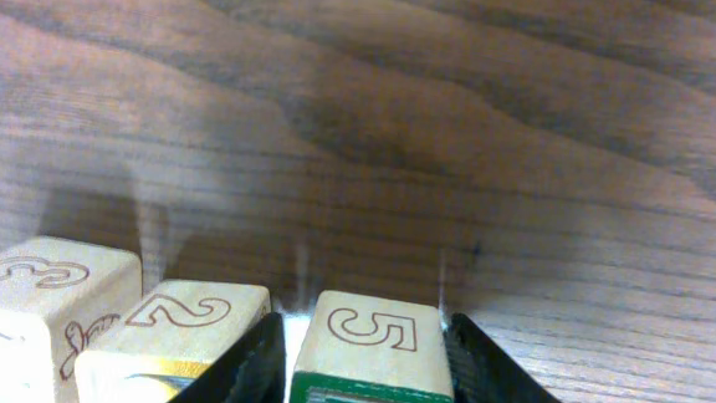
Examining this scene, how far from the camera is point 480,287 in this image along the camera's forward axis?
98mm

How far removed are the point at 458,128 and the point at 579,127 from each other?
0.026m

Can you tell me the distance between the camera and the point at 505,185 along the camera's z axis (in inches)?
3.58

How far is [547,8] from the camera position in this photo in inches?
3.15

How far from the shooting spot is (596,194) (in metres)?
0.090

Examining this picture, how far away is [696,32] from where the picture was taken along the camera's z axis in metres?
0.079

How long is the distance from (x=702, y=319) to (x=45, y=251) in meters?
0.159

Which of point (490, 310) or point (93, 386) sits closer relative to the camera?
point (93, 386)

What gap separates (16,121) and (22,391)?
0.061 metres

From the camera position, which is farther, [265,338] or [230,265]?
[230,265]

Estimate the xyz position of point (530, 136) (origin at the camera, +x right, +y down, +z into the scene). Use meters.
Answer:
(0.037, -0.014, 0.087)

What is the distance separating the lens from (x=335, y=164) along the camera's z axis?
0.303ft

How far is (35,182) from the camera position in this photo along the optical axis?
10.0cm

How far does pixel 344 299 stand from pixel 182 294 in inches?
1.54

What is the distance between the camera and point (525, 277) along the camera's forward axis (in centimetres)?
9.7

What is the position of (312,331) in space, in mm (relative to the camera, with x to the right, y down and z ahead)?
(-9, 26, 83)

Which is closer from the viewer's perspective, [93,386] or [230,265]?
[93,386]

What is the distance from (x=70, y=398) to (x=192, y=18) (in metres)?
0.084

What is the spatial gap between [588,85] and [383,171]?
4.7 cm

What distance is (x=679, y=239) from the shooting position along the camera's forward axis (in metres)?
0.091

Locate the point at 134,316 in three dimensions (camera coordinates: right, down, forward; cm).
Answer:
(-4.8, 2.5, 8.8)
